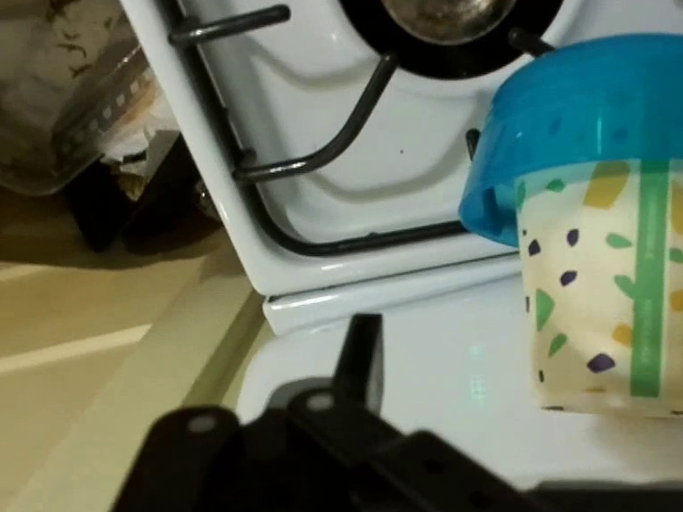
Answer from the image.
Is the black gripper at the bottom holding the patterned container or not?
Not holding it

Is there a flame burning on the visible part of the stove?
No, no flame is visible.

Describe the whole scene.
A white gas stove with dark metal grates fills much of the view, and a patterned container with a translucent blue top section is on the right. A black gripper reaches in from the bottom. On the left are a beige surface and some clear plastic packaging.

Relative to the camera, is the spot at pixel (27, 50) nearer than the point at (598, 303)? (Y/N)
N

